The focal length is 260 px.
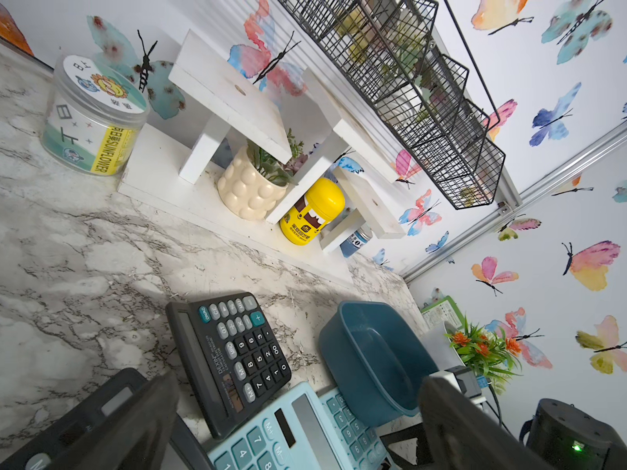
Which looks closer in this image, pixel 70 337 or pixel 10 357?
pixel 10 357

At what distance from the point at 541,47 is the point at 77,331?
815 mm

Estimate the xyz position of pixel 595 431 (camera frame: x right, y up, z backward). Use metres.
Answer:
(0.273, -0.179, -0.270)

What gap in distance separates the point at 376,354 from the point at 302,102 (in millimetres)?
457

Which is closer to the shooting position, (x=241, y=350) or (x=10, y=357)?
(x=10, y=357)

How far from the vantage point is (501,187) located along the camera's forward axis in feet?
2.423

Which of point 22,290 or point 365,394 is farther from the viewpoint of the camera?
point 365,394

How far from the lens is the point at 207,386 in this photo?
224 mm

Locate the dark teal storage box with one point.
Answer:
(374, 357)

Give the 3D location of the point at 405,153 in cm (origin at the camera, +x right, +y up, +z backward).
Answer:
(20.5, 17.0, -60.9)

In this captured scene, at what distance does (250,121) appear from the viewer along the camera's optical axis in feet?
0.961

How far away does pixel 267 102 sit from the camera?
0.397m

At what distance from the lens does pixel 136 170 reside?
0.325 meters

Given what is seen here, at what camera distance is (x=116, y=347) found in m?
0.218

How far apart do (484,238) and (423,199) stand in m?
0.296

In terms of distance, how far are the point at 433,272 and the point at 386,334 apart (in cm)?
49.9

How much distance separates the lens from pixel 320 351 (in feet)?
1.340

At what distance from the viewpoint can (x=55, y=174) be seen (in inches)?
10.30
